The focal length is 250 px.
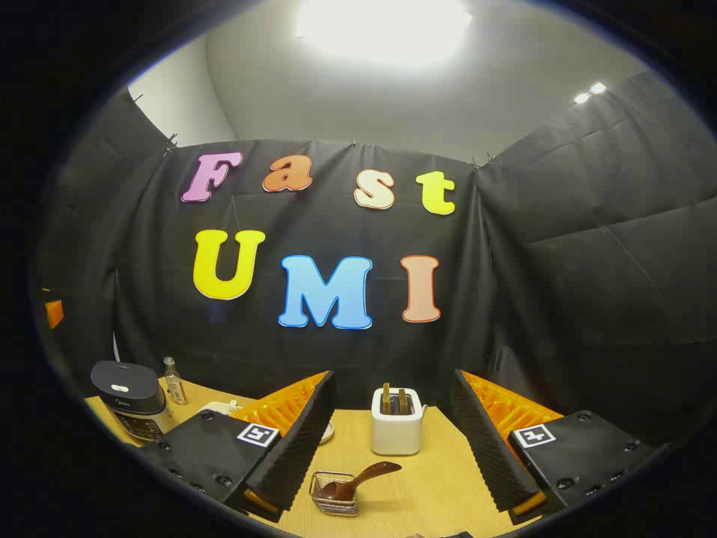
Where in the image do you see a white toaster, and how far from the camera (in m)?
(396, 430), 0.412 m

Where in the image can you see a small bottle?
(175, 381)

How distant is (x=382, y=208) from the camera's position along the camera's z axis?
3.432ft

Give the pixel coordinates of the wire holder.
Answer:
[334,495]

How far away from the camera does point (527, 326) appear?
0.691 metres

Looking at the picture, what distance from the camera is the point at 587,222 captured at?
47.3 cm

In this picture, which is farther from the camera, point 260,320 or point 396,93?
point 396,93

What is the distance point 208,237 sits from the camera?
89.1 centimetres

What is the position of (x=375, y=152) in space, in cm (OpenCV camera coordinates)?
(6.7, -71.0, 114.7)

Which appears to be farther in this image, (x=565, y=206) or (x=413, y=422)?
(x=565, y=206)

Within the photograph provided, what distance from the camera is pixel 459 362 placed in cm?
88.1

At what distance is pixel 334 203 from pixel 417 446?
40.98 inches

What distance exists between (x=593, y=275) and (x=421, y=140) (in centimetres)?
230.4

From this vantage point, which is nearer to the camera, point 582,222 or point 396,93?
point 582,222

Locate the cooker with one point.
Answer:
(126, 396)

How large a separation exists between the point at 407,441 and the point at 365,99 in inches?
111.40

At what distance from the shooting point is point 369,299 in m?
0.927

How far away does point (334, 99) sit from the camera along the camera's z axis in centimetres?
192.8

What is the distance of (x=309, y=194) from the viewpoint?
3.333ft

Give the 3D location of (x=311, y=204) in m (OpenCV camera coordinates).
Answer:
(-0.212, -0.319, 1.005)

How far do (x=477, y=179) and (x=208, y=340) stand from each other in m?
1.614
